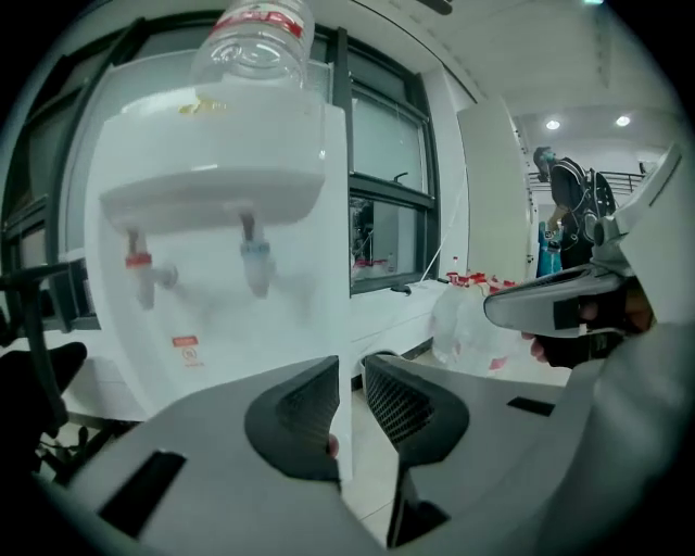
depth of the spot at [302, 181]

14 cm

What depth would a depth sensor at the camera report for the spot at [212, 283]?

14 cm

What's the 3D distance the spot at [315, 219] to the spot at [433, 321]?

99 cm

Find the distance between the spot at [302, 181] and the spot at [333, 230].

6 cm

